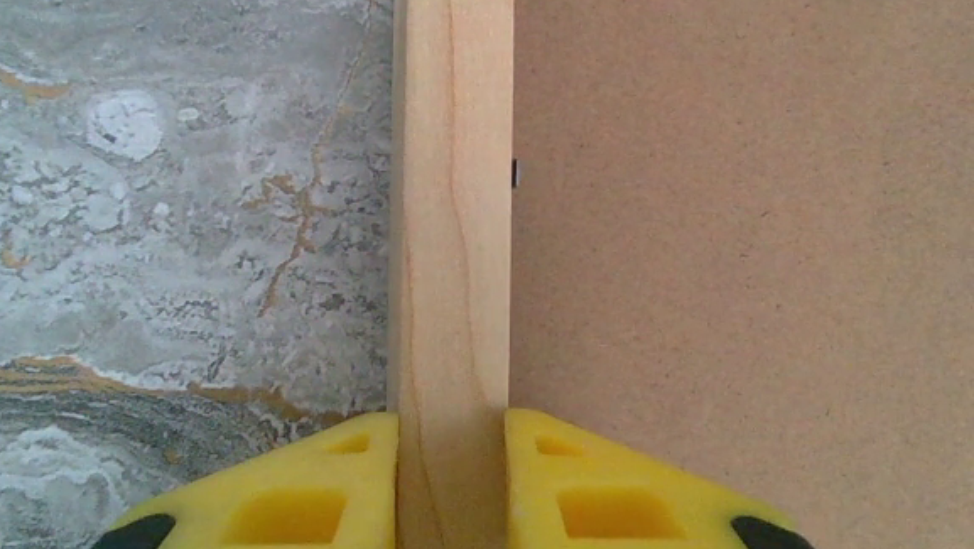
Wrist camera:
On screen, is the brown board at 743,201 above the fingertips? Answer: Yes.
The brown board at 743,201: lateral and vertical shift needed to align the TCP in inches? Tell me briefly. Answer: 1.9 in right and 0.9 in up should do it.
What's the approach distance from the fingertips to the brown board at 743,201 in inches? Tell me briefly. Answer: Approx. 1.3 in.
